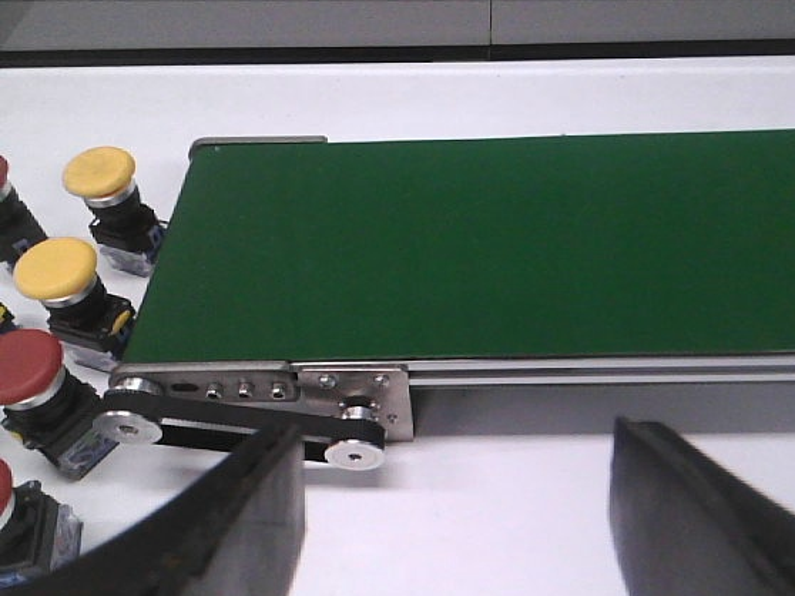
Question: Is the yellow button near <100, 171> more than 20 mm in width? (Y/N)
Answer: Y

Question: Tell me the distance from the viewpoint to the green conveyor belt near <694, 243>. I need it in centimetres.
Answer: 34.5 cm

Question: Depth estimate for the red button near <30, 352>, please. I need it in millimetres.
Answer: 309 mm

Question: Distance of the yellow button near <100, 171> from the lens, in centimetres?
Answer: 38.3 cm

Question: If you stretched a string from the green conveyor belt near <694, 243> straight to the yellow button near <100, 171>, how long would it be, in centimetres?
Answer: 31.6 cm

